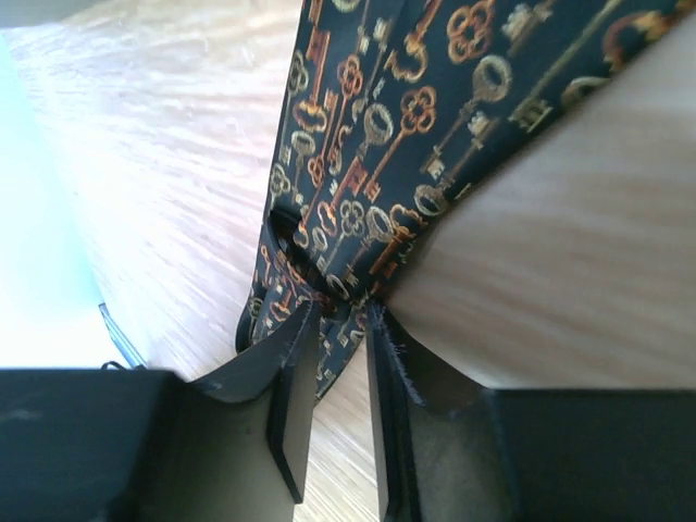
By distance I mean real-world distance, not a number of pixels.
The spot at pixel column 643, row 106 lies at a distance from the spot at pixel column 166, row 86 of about 21.8 centimetres.
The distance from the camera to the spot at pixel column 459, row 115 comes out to 9.4 centimetres.
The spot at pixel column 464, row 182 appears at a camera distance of 10.0 centimetres.
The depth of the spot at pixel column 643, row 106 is 7.4 centimetres.
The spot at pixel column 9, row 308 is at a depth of 68.5 centimetres.
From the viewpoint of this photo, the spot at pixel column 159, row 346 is 48.9 centimetres away.
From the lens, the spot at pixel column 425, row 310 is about 13.5 centimetres away.
